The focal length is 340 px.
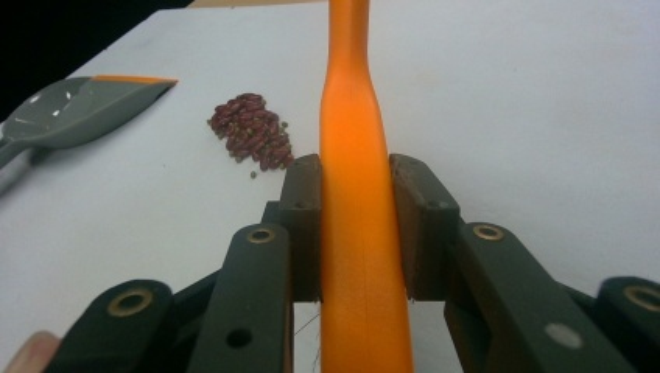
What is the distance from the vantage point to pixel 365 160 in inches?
3.61

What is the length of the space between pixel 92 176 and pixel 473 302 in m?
0.36

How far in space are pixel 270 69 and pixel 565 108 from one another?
26.8 cm

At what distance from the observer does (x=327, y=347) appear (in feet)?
0.25

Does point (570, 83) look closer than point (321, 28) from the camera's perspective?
Yes

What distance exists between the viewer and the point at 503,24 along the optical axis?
0.29 meters

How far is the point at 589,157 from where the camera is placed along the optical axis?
187mm

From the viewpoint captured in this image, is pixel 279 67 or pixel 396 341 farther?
pixel 279 67

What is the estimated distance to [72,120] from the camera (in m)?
0.41

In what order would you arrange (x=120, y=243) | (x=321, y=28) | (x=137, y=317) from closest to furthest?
1. (x=137, y=317)
2. (x=120, y=243)
3. (x=321, y=28)

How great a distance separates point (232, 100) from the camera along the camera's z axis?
0.33 metres

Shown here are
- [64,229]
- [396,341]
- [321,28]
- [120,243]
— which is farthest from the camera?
[321,28]

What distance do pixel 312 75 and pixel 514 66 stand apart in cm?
17.2

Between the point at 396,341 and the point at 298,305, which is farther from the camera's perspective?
the point at 298,305

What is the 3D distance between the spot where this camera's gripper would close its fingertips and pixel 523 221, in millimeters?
113

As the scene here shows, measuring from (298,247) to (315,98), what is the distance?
0.24 metres

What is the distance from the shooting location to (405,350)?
7.7 centimetres

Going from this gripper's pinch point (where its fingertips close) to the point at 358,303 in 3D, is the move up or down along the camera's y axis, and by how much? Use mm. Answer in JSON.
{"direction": "down", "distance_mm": 21}

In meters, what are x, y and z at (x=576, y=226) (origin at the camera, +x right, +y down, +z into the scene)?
(0.122, 0.020, 0.166)

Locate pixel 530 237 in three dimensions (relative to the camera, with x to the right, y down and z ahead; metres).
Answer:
(0.101, 0.026, 0.169)

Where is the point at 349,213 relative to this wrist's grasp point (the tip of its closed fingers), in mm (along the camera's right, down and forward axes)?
(-4, 1, -23)

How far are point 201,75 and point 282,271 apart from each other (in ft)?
1.28

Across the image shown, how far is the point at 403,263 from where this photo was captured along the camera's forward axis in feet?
0.28

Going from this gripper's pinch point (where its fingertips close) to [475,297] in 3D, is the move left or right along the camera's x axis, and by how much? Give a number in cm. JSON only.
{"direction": "right", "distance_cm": 1.9}

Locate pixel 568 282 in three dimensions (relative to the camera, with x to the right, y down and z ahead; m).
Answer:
(0.108, 0.043, 0.151)

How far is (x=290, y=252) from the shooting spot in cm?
7.2

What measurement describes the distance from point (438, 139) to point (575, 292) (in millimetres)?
171
